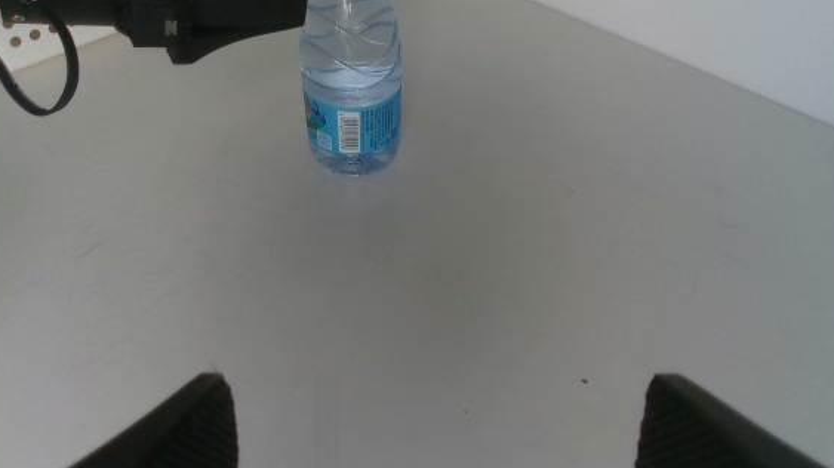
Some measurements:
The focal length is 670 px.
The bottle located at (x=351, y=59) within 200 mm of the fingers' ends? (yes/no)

no

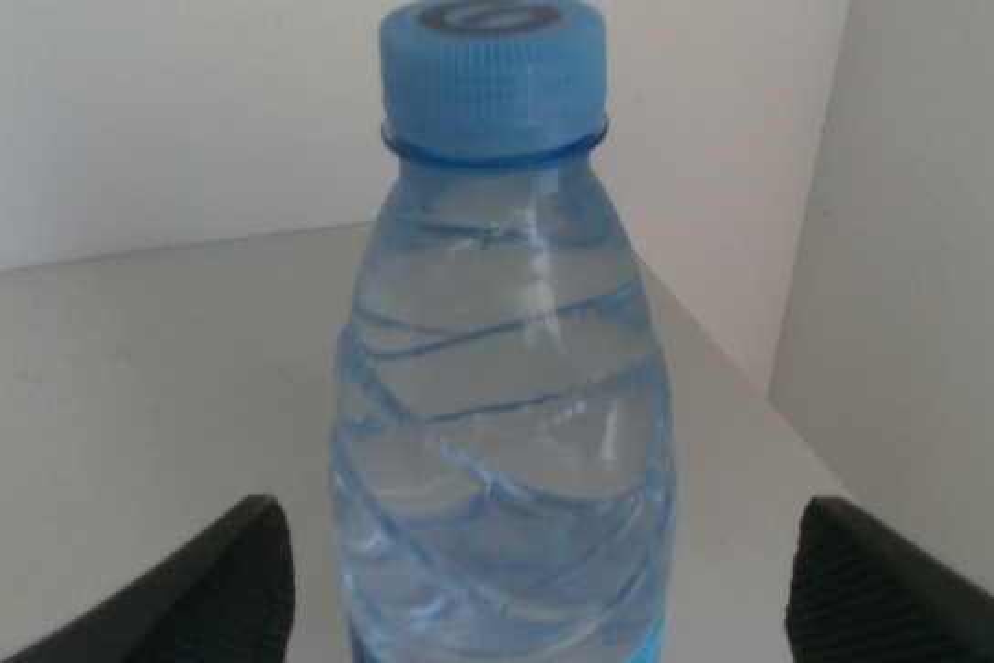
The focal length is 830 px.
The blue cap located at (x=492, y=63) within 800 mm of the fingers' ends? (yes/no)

yes

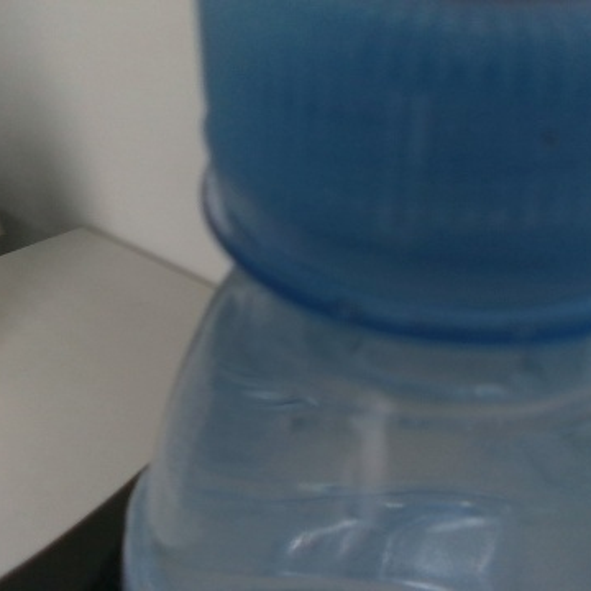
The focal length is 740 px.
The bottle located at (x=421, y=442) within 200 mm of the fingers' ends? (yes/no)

yes

